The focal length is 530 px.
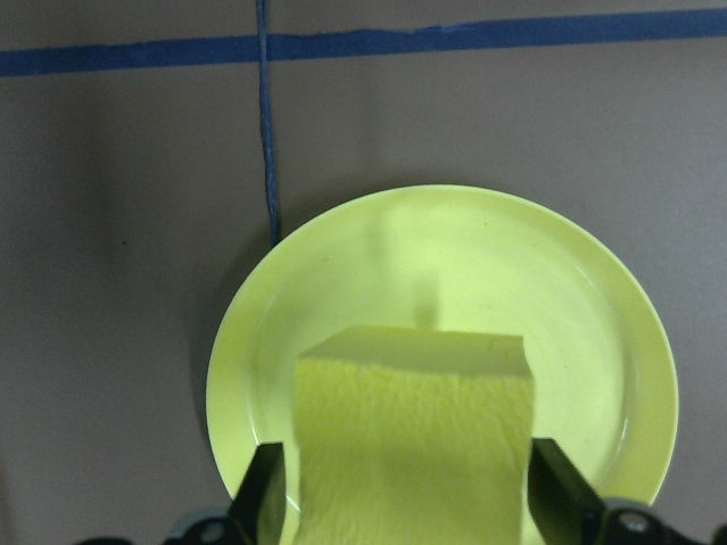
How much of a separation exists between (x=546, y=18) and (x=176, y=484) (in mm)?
257

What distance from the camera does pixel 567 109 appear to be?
8.06 inches

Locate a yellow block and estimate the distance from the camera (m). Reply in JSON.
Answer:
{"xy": [414, 443], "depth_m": 0.147}

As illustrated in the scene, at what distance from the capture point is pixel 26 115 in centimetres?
22.4

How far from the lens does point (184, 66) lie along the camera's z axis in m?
0.213

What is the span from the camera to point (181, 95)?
8.47 inches

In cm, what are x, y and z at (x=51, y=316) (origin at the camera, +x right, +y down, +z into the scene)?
(-14.2, 2.0, 24.1)

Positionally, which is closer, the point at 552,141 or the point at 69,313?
the point at 552,141

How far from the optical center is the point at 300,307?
22.0cm

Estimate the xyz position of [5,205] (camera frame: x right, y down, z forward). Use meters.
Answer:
(-0.158, -0.030, 0.233)

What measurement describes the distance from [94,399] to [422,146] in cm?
18.8

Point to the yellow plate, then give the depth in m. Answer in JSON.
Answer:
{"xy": [591, 295], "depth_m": 0.209}

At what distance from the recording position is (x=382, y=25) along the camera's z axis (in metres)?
0.202

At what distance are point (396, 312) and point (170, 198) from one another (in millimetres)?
108

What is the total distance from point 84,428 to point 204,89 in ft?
0.545

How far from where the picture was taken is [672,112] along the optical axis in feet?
0.660

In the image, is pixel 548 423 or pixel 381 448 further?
pixel 548 423

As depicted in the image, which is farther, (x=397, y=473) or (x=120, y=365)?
(x=120, y=365)

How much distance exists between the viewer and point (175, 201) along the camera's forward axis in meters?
0.225
